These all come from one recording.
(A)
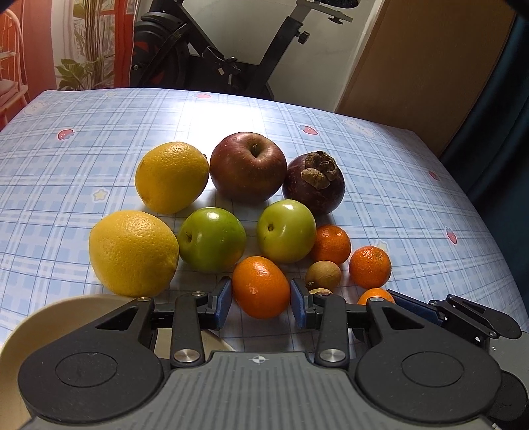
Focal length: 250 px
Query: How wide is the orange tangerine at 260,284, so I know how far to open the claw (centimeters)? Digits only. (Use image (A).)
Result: 3.3
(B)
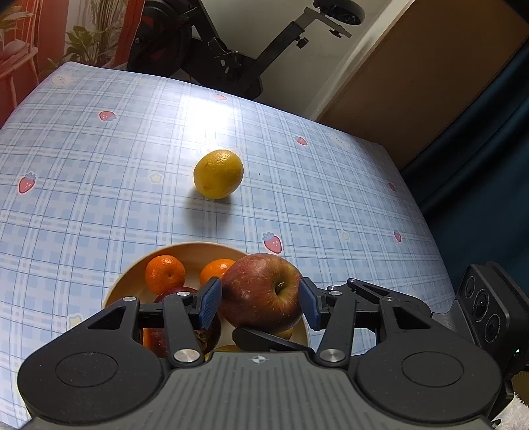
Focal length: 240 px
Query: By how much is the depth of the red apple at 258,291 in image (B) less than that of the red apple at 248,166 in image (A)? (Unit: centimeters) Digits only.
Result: 5.7
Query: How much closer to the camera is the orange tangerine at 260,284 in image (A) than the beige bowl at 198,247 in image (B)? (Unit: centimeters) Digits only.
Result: 6.7
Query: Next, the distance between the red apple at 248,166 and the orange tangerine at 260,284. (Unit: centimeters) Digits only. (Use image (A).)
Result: 9.4
